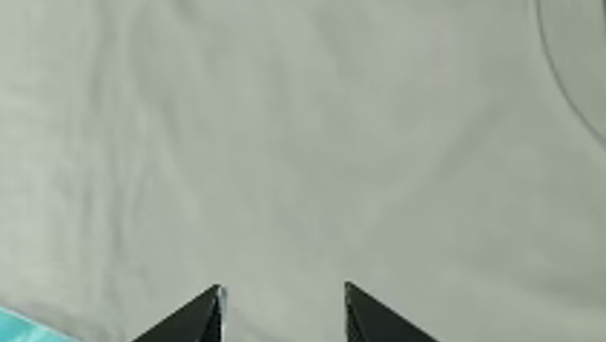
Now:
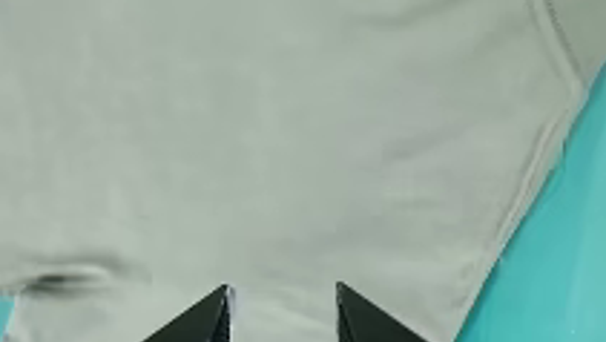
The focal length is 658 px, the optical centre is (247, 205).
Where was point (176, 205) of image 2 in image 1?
[278, 265]
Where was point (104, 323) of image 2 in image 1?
out of view
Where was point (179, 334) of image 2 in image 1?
on the gripper
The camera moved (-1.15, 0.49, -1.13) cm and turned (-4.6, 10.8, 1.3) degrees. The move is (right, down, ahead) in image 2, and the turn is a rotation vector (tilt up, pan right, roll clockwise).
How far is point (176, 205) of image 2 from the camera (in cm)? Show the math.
Same point in image 1: (278, 265)
Lens distortion: small
Without the rotation = (278, 265) rotated by (4.6, -10.8, -1.3) degrees = (154, 213)
Disparity in x = 154 - 176 = -22 px
Pixels from centre = 154 - 247 = -93 px
Depth = (focal length * move right - pixels from centre * move ahead) / disparity = (658 * (-1.15) - (-93) * (-1.13)) / (-22) = (-756.7 - 105.09) / (-22) = -861.79 / (-22) = 39.2 cm
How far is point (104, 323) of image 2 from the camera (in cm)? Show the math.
Same point in image 1: out of view, so can't triangulate
Depth by eye ~ 42.7 cm
